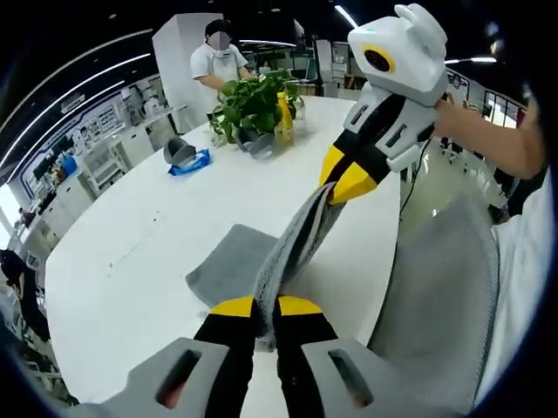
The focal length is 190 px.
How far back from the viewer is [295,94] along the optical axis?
2.119ft

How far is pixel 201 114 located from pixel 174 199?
274.9cm

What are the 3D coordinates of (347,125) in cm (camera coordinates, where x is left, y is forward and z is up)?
(-7.6, 16.2, 8.7)

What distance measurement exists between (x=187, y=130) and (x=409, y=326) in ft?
12.88

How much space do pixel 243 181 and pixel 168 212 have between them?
9.69 inches

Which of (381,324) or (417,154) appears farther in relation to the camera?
(381,324)

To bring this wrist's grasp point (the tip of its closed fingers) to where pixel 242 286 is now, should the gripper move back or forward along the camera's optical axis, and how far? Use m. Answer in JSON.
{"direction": "forward", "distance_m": 0.184}

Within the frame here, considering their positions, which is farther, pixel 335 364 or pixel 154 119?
pixel 154 119

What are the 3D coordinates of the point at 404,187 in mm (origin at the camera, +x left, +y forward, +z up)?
(-881, 996, 162)

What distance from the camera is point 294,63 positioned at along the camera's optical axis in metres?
4.55

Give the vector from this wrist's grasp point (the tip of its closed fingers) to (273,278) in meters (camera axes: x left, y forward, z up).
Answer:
(-0.003, -0.010, 0.008)

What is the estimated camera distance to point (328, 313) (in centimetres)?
26.0

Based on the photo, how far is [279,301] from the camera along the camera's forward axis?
9.7 centimetres

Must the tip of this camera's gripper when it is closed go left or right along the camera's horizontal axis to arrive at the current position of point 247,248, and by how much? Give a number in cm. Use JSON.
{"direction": "left", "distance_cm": 4.9}

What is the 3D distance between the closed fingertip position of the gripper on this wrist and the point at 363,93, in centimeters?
19.9

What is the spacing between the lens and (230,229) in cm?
41.4

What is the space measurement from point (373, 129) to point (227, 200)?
40.8 centimetres

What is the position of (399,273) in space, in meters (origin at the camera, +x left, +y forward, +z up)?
(-0.241, 0.276, -0.117)

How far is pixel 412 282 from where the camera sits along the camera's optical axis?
0.24m

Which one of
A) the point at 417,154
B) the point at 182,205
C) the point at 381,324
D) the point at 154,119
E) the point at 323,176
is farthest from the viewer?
the point at 154,119

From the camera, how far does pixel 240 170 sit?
59.6 cm

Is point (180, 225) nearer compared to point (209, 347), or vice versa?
point (209, 347)

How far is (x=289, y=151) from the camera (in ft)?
2.13

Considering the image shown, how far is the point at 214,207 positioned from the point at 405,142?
45.1 cm

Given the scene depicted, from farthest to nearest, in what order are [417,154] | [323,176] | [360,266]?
[360,266] > [323,176] > [417,154]

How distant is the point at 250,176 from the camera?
56.0 cm

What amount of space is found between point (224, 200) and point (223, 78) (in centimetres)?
139.3
